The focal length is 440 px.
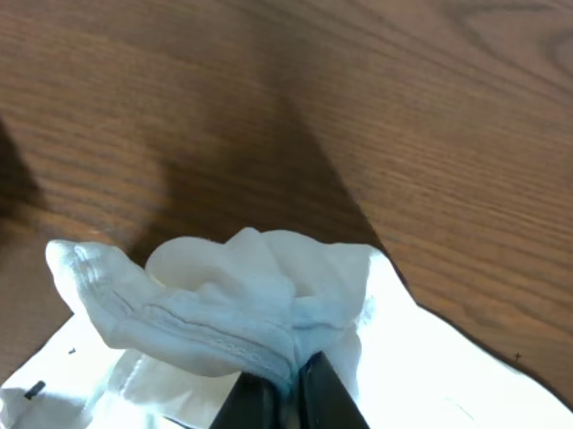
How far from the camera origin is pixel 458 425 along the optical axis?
303 mm

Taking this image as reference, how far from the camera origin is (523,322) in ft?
1.08

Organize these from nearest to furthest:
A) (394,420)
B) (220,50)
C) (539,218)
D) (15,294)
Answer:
(15,294) < (394,420) < (220,50) < (539,218)

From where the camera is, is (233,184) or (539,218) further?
(539,218)

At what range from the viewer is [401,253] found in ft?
1.05

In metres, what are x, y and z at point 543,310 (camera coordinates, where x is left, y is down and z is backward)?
(-0.198, 0.074, -0.335)

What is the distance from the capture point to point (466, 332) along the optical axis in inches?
12.59

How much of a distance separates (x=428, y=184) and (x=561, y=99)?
15.2cm

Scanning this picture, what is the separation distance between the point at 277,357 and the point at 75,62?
0.28m

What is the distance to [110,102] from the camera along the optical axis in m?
0.30

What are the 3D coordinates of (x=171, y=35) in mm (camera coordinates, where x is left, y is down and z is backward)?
(82, -127, -314)

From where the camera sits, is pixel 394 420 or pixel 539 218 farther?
pixel 539 218

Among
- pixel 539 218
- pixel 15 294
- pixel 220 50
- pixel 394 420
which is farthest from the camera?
pixel 539 218

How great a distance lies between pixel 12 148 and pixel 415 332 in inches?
11.59

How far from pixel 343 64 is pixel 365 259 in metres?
0.15

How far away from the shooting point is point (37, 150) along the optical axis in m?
0.28

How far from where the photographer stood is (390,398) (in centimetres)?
29.6

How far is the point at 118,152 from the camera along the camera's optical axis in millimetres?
293

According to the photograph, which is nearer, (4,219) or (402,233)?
(4,219)

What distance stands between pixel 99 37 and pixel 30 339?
0.668 feet

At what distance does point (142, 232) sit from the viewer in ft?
0.94

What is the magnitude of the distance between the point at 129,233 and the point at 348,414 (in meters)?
0.25

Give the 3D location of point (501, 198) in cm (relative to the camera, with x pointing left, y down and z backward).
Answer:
(-16.9, -1.3, -34.4)
